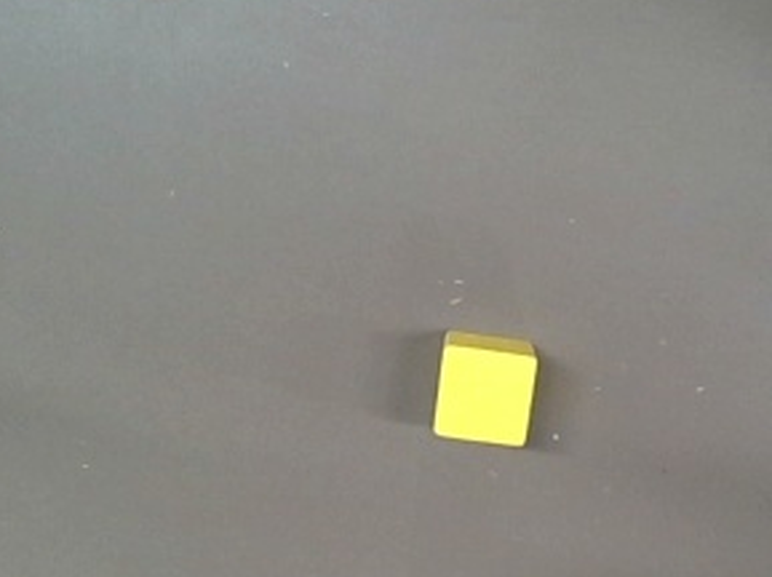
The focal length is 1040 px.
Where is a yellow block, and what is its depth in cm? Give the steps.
Location: (484, 402)
Edge pixels: (478, 442), (492, 338)
Span in pixels = sqrt((492 - 478)^2 + (442 - 338)^2) = 105 px
Physical span: about 5.5 cm
Distance = focal length * physical span / span in pixels = 1040 * 5.5 / 105 = 54.5 cm
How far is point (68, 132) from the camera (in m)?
0.567
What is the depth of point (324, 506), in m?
0.612
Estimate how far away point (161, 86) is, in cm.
56.1
